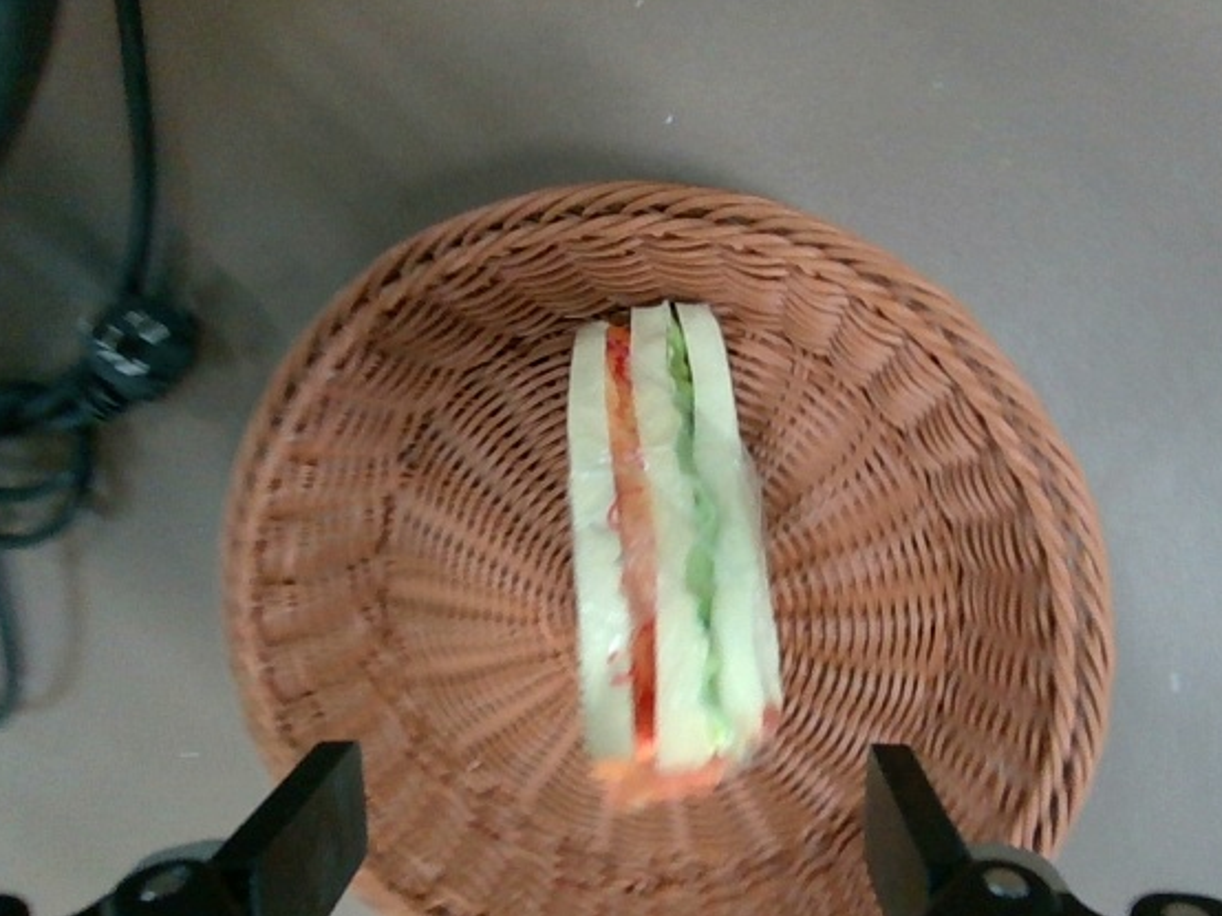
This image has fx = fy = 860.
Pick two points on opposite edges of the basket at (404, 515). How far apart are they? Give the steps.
True size ~ 28.9 cm
Edge pixels: (226, 590), (1108, 590)
Size in pixels = 1108 - 226 = 882 px
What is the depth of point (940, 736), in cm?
30.1
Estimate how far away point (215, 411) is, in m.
0.343
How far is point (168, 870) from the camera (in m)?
0.105
